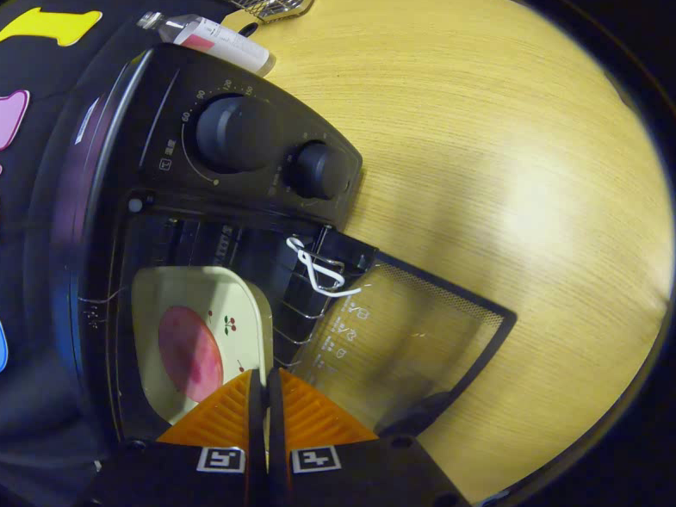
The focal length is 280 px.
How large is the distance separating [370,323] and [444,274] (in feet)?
0.251

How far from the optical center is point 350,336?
0.788 ft

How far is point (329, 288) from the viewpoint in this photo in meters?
0.199

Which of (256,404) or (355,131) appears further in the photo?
(355,131)

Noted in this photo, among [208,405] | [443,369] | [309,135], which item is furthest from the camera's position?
[443,369]

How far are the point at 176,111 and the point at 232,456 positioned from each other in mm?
137

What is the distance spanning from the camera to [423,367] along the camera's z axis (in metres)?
0.209

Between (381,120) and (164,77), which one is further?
(381,120)

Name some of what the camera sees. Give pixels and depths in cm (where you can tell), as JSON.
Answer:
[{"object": "wooden table", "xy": [505, 181]}, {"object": "glass door", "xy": [411, 344]}, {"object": "plastic bottle", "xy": [212, 39]}, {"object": "cream plate", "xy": [200, 301]}, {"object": "open toaster oven", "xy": [187, 198], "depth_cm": 10.0}]

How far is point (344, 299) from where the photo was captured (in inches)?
9.63

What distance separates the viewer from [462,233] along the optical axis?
200 mm

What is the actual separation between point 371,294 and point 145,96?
215mm

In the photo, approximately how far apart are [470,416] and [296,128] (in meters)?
0.278

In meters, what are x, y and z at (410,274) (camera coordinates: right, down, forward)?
(0.058, 0.018, 0.218)

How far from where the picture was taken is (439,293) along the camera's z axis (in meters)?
0.207

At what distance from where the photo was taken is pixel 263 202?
139 millimetres

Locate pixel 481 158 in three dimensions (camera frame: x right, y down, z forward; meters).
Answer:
(0.118, -0.082, 0.189)

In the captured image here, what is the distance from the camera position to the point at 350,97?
9.36 inches
